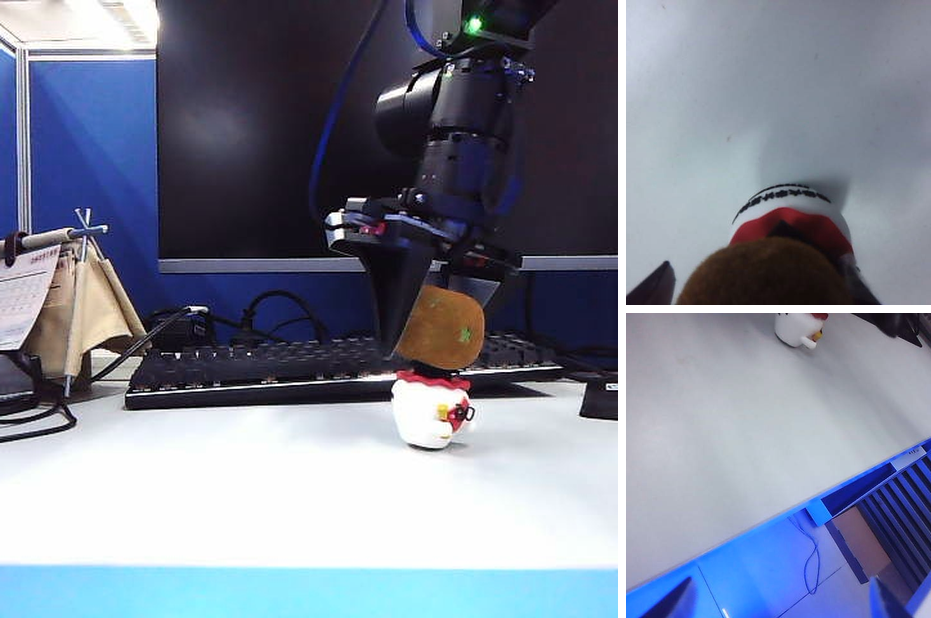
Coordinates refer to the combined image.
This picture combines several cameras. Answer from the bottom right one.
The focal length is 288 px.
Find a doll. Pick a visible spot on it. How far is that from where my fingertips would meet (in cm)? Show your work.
Where the fingertips would meet: pixel (781, 581), depth ≈ 9.5 cm
Doll: pixel (795, 327), depth ≈ 29.5 cm
Ahead = object depth - fingertip depth = 29.5 - 9.5 = 20.0 cm
Right of the fingertips ≈ -0.6 cm
Down from the fingertips ≈ -17.9 cm
Straight-line distance = sqrt(ahead^2 + right^2 + down^2) = sqrt(20.0^2 + (-0.6)^2 + (-17.9)^2) = 26.8 cm
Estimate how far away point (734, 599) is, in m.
0.848
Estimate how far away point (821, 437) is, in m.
0.270
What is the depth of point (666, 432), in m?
0.191
